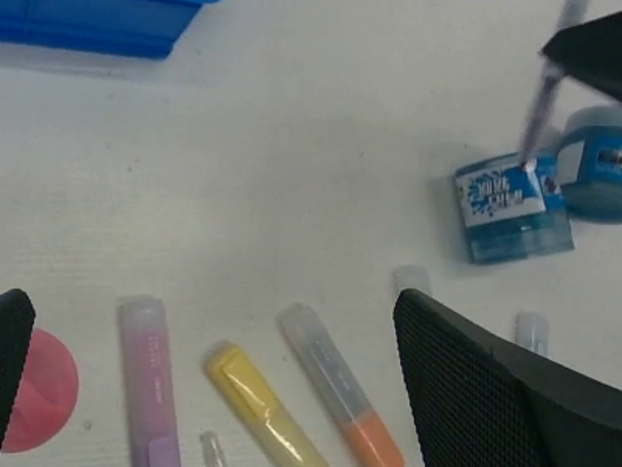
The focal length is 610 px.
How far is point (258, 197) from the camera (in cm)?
38.1
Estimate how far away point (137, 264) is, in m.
0.345
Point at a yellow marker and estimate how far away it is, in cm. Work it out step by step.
Pixel: (231, 368)
Opposite edges: (260, 443), (292, 419)
Apparent size = sqrt((292 - 260)^2 + (443 - 419)^2) = 40 px
Real size ≈ 2.3 cm
Distance = focal length * real size / apparent size = 610 * 2.3 / 40 = 35.1 cm
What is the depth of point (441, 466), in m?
0.118
